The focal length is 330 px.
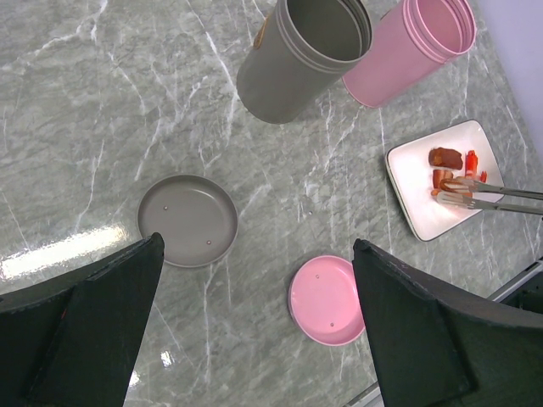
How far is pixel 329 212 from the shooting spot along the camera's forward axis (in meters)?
0.48

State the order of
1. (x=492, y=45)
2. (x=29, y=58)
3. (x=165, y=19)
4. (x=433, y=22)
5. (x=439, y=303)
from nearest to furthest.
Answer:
(x=439, y=303) < (x=29, y=58) < (x=165, y=19) < (x=433, y=22) < (x=492, y=45)

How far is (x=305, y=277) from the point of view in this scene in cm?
43.9

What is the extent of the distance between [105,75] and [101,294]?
0.37 meters

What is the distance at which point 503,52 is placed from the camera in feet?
2.46

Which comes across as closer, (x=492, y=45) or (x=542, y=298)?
(x=542, y=298)

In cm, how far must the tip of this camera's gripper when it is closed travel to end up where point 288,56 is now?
26.0

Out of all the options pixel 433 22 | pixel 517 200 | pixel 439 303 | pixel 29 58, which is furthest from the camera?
pixel 517 200

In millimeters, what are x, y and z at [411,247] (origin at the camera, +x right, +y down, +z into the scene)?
(224, 66, 528)

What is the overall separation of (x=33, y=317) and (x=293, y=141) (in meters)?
0.43

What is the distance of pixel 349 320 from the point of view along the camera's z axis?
1.445 ft

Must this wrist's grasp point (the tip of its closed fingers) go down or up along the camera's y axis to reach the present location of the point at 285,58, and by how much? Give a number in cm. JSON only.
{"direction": "up", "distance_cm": 17.2}

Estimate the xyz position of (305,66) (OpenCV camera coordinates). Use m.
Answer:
(0.036, -0.144, 0.343)

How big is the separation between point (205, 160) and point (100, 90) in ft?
0.47

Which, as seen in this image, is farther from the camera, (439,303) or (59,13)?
(59,13)

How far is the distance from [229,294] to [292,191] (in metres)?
0.16

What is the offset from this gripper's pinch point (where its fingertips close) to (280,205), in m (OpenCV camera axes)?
(0.019, -0.018, 0.301)

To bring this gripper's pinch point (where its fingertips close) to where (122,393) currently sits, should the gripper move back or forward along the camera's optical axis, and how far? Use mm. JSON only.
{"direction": "back", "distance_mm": 37}

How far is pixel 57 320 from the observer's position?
7.8 centimetres

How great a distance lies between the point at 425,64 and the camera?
0.43 metres

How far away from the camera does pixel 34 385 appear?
0.07m

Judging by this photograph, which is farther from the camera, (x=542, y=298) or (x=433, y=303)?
(x=542, y=298)

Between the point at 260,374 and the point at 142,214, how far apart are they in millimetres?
238

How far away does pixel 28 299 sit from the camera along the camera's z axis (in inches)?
3.07

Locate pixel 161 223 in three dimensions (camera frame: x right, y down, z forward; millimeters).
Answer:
(-125, 20, 380)

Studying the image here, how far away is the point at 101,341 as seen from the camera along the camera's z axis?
9.8 cm

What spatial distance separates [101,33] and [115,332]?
412 mm
